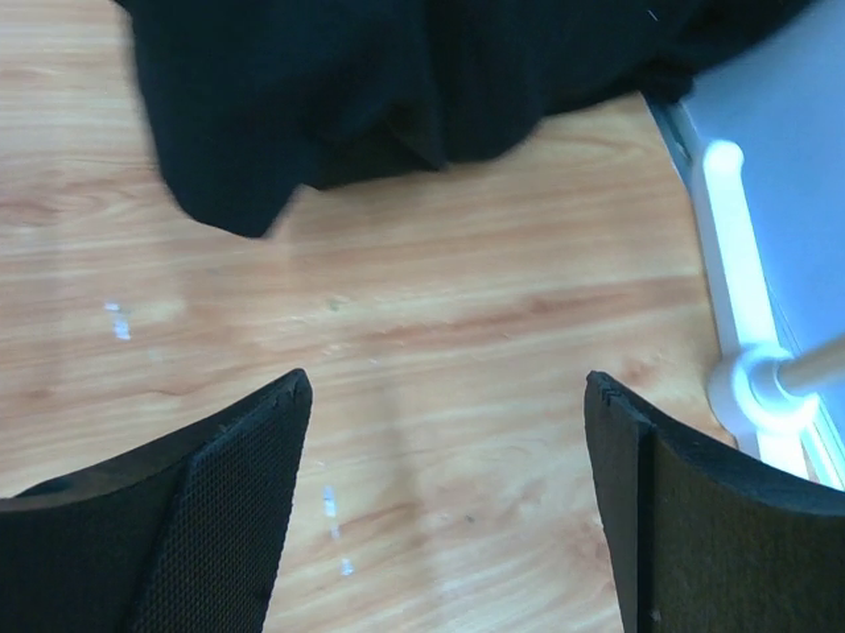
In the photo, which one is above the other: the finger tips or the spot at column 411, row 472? In the photo, the finger tips are above the spot at column 411, row 472.
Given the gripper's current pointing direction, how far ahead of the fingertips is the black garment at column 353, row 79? Close to 8.9 cm.
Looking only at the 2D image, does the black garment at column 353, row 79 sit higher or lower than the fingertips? In the 2D image, the black garment at column 353, row 79 appears higher than the fingertips.
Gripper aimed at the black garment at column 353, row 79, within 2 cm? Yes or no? no
